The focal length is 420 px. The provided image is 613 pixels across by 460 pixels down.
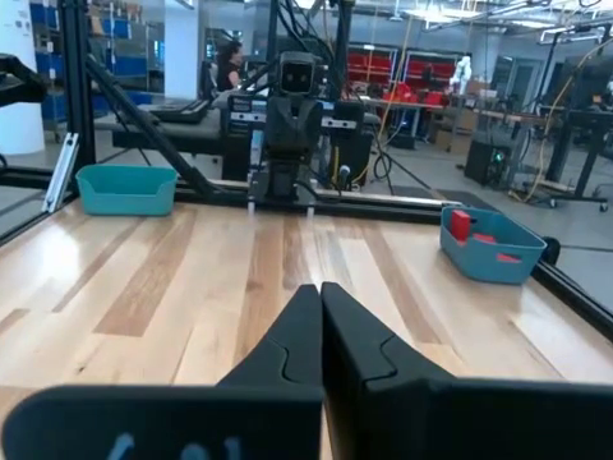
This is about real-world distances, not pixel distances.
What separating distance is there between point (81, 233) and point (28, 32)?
3.990 metres

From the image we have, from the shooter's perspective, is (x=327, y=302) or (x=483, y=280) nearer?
(x=327, y=302)

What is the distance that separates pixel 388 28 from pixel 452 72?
2.556 feet

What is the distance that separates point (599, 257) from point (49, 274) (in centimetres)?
377.6

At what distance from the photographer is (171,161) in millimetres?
728

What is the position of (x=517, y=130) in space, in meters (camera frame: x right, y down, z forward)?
(2.126, -1.002, 4.365)

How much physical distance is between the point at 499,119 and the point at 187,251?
4.539m

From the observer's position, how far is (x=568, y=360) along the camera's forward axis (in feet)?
1.415

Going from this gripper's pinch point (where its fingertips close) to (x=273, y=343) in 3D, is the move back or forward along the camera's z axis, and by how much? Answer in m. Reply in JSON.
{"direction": "back", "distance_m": 0.038}

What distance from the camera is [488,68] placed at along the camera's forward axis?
170.19 inches

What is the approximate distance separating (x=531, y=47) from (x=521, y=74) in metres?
0.253

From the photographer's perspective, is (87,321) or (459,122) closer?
(87,321)

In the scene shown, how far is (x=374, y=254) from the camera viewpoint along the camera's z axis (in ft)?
2.061

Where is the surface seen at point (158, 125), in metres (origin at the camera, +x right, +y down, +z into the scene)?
(-0.413, -0.290, 1.126)

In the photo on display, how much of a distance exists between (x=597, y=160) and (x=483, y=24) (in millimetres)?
1850

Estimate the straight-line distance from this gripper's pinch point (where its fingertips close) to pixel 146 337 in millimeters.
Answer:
316

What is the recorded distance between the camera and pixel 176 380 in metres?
0.331

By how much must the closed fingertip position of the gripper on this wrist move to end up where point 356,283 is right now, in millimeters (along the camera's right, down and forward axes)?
(61, 48, 426)

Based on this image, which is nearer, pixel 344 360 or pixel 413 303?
pixel 344 360

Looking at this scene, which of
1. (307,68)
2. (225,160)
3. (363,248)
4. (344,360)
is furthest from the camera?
(225,160)

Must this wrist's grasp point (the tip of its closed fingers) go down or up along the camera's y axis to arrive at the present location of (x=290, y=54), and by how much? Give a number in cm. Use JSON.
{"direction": "up", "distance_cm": 25.8}

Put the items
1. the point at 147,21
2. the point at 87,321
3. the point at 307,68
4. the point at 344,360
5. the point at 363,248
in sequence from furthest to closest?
1. the point at 147,21
2. the point at 363,248
3. the point at 307,68
4. the point at 87,321
5. the point at 344,360

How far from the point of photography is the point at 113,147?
1104mm

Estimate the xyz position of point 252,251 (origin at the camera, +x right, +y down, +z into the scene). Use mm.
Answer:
(-79, 30, 589)

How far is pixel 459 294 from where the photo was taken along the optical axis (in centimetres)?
54.0

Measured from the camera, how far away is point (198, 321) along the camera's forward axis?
0.412m

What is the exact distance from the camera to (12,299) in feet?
1.310
